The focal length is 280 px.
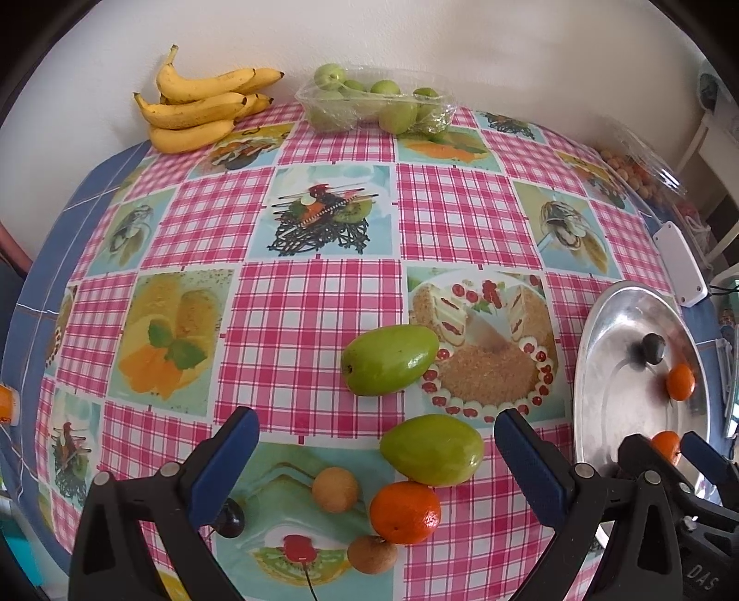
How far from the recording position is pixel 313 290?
0.195m

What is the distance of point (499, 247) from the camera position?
0.216m

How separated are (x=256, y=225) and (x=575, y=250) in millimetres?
300

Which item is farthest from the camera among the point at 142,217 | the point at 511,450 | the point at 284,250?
the point at 142,217

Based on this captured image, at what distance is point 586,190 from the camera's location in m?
0.262

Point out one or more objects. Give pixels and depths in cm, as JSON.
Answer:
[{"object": "dark cherry", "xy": [229, 518], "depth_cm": 11.7}]

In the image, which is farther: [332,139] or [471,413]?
[332,139]

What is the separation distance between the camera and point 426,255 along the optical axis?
0.209 m

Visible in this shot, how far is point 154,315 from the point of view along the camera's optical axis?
18.5 cm

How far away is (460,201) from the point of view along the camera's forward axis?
23.5 cm

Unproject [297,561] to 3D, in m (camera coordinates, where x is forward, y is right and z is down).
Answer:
(0.123, -0.047, 0.142)

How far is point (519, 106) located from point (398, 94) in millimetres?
210

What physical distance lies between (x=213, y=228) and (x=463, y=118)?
36.0 centimetres

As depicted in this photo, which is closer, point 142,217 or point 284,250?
point 284,250

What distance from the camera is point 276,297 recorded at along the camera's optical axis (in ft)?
0.631

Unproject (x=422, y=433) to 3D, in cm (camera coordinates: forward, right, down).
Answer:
(13.2, 2.4, 5.3)

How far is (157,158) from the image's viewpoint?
0.290 metres

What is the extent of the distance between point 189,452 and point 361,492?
0.386 ft
